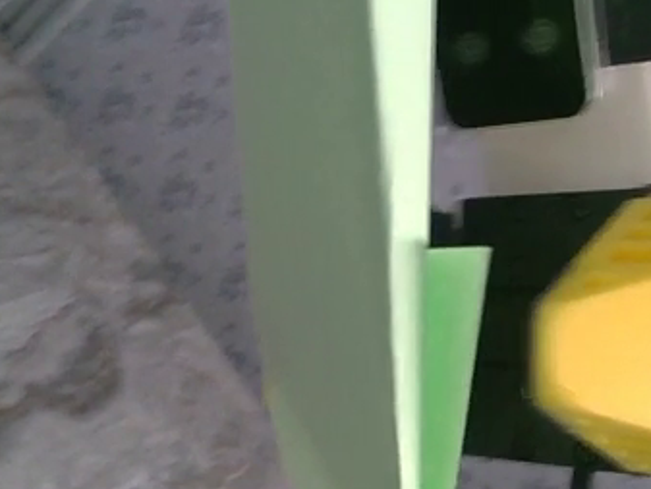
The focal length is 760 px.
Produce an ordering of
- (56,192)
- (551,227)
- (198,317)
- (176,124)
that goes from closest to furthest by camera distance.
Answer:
1. (551,227)
2. (56,192)
3. (198,317)
4. (176,124)

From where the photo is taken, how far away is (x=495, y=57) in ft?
0.625

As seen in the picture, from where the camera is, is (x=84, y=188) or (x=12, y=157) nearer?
(x=12, y=157)

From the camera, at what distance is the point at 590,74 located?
18.1 centimetres

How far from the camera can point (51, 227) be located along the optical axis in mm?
672

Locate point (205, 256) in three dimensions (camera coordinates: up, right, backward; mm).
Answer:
(-13, -125, -818)

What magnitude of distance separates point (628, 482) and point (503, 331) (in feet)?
1.861

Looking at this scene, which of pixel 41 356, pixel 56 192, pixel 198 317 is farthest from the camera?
pixel 198 317

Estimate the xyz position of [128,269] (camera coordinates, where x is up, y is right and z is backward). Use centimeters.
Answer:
(-2.4, -18.1, -72.2)

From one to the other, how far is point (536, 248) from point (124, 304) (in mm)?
546

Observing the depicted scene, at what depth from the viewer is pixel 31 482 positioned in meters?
0.484

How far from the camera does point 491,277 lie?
0.632ft

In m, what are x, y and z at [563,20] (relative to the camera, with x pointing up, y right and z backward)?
(0.054, 0.057, -0.181)

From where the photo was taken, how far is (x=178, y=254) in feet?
2.720

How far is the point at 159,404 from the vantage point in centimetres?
63.1

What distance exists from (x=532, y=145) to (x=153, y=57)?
0.691 metres

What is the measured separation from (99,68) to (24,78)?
3.31 inches

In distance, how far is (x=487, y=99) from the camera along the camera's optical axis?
0.638 feet

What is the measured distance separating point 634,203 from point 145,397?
0.531 meters

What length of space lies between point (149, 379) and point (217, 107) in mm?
302

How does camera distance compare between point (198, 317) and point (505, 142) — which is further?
point (198, 317)

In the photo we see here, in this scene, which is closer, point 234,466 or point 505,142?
point 505,142

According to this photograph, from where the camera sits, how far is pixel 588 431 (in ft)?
0.386
